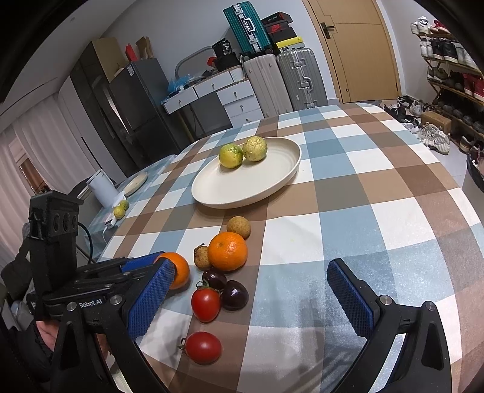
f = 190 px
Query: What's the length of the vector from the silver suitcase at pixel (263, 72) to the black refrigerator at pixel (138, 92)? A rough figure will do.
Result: approximately 59 inches
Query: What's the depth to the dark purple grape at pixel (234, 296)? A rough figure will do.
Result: approximately 6 inches
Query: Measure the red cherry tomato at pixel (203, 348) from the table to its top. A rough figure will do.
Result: approximately 1 inch
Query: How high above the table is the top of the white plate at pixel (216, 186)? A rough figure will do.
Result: approximately 1 inch
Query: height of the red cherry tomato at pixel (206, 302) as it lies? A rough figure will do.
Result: approximately 1 inch
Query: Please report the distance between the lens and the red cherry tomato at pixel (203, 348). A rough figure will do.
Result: approximately 5 inches
